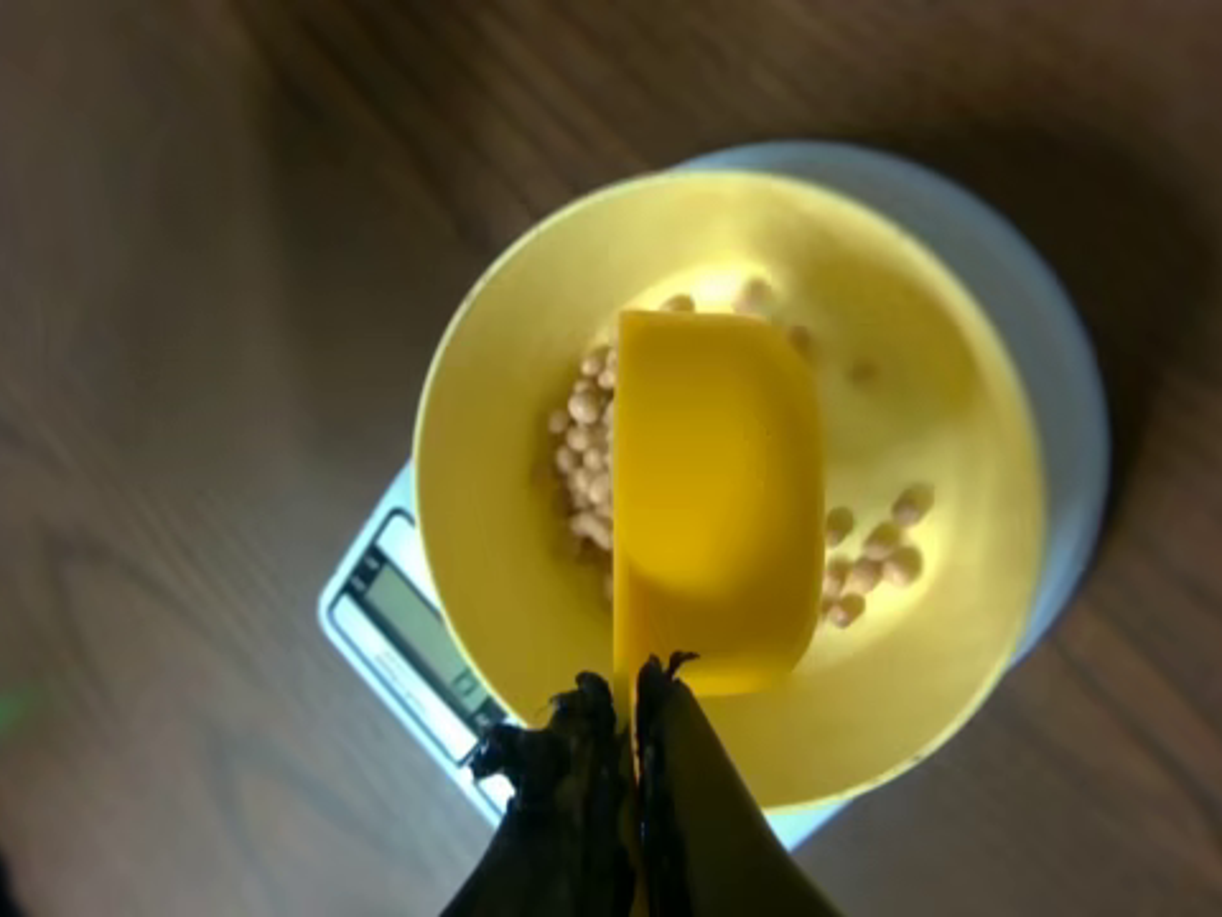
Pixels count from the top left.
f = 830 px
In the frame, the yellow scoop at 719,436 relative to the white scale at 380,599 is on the right.
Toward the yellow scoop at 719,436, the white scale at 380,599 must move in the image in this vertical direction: up.
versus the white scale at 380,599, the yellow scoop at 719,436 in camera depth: closer
